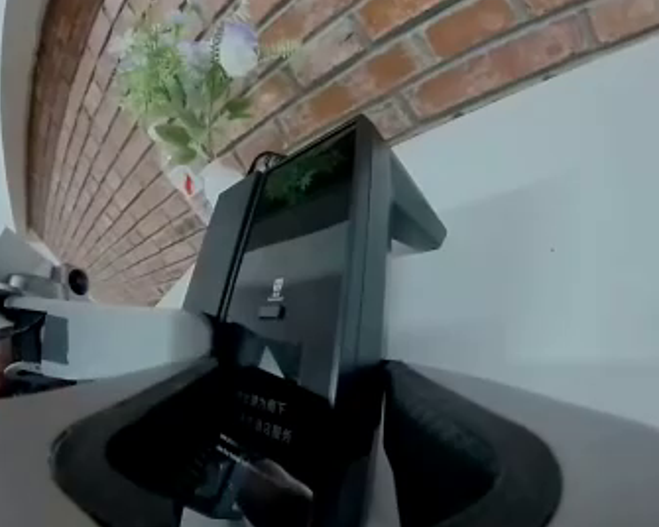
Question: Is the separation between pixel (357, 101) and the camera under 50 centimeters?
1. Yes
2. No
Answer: 1

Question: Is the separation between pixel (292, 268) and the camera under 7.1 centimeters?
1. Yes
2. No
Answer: 2

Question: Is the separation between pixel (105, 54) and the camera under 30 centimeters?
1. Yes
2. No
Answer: 2

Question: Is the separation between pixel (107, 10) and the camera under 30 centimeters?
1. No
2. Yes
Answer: 1

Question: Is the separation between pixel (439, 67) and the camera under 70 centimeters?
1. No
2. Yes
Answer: 2

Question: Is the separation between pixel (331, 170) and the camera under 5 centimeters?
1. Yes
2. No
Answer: 2

